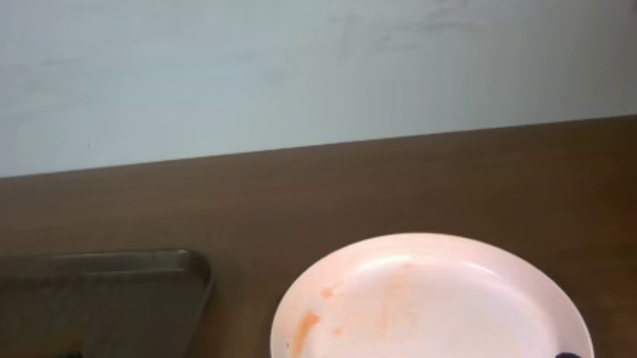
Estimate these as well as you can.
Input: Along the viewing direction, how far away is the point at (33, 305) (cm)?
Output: 39.6 centimetres.
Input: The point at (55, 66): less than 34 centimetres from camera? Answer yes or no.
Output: No.
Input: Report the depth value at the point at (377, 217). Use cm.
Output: 45.4 centimetres.
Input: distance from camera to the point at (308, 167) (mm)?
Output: 572 millimetres.
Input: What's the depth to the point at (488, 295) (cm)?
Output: 32.6 centimetres.
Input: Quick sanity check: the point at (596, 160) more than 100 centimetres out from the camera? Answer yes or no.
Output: No.
